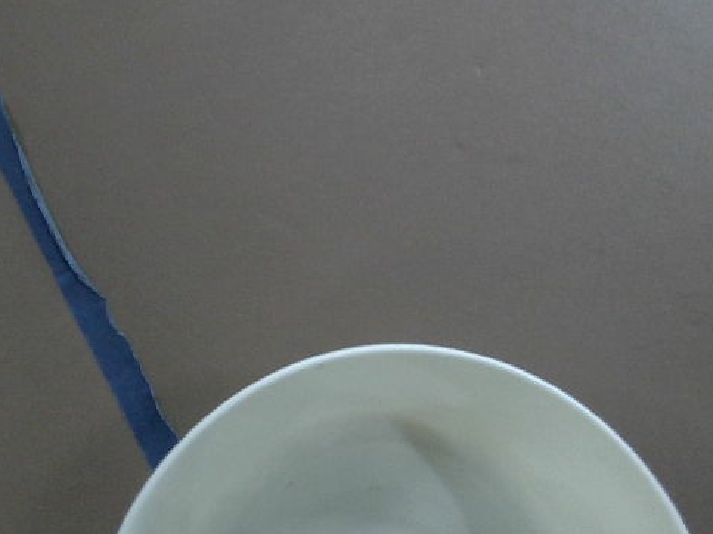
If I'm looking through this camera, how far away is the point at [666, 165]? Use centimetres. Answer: 21.6 cm
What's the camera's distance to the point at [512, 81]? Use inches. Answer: 8.7 in
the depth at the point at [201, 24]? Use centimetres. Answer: 21.5 cm
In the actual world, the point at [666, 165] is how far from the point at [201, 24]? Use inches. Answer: 5.9 in
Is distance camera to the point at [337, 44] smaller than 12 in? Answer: yes
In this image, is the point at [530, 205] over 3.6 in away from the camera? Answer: yes
